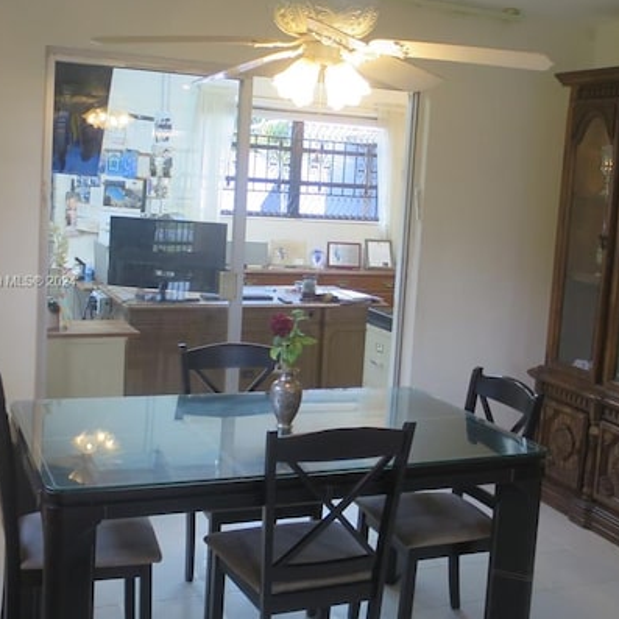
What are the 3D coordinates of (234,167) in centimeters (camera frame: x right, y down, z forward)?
(-37, -70, 441)

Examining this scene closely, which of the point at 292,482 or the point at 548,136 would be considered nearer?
the point at 292,482

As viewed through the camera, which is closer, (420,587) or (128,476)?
(128,476)

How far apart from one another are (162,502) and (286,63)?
7.25 feet

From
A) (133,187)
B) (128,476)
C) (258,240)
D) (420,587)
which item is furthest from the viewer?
(258,240)

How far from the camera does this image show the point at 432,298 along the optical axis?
4737 mm

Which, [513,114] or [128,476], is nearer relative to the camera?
[128,476]

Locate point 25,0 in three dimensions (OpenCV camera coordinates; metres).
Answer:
(-1.22, -1.33, 3.89)

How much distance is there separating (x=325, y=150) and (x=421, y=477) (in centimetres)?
644

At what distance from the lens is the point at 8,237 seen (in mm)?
4034

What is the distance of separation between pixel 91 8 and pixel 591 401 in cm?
290

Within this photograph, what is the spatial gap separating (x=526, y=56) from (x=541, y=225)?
2.53 metres

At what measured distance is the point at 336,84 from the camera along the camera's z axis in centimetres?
270

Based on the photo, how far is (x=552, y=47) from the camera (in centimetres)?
470

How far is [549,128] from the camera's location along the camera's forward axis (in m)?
4.80

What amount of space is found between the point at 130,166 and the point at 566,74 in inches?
85.5

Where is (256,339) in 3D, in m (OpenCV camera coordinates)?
(-0.36, 0.20, 6.20)

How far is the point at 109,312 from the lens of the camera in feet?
14.8

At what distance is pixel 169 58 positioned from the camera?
4.14 metres

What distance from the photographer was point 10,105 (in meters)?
3.95

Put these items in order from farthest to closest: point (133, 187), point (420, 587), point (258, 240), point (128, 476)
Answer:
1. point (258, 240)
2. point (133, 187)
3. point (420, 587)
4. point (128, 476)

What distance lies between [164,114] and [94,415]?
1790 millimetres

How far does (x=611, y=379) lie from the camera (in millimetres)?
4071
